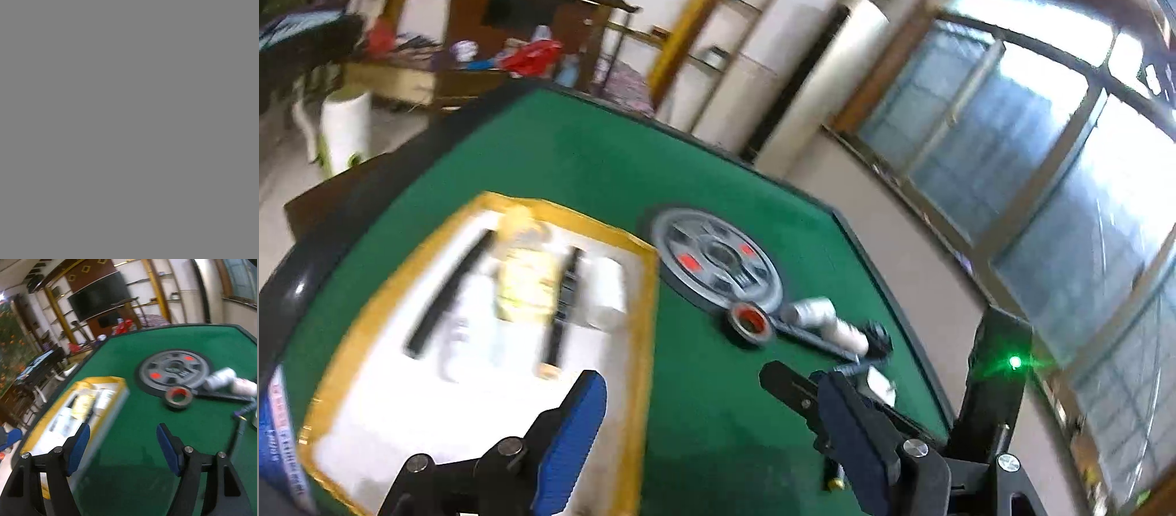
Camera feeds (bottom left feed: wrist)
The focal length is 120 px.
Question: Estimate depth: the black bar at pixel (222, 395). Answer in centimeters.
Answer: 18.8 cm.

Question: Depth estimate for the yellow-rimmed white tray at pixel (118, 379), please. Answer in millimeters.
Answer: Looks like 282 mm.

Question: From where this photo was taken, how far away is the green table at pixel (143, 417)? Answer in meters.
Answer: 0.237 m.

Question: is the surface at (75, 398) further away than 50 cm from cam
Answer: nope

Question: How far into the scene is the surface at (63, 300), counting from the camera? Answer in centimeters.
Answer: Somewhere near 192.0 cm.

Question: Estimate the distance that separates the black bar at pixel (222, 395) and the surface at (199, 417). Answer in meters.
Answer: I'd say 0.069 m.

